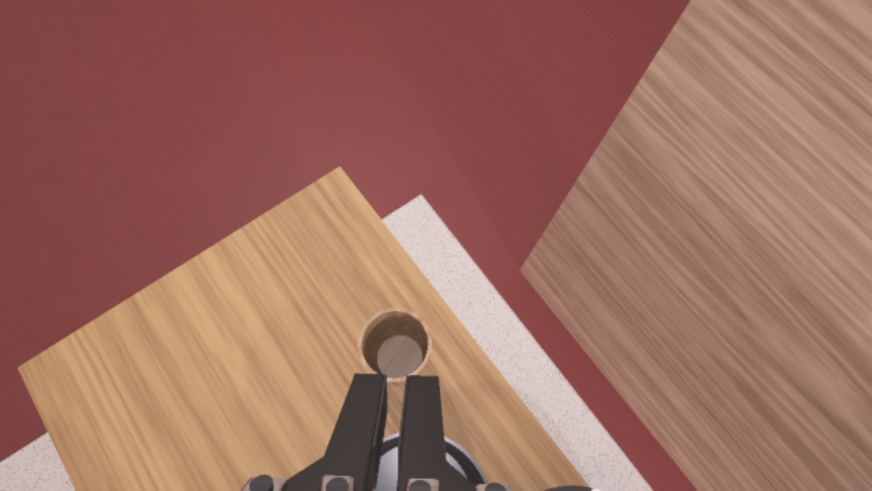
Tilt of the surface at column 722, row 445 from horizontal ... 90 deg
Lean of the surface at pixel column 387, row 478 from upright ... 90 deg
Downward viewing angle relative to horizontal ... 70 deg
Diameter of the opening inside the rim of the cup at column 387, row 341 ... 45mm
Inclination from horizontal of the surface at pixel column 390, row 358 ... 0 deg
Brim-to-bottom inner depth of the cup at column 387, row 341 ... 75mm
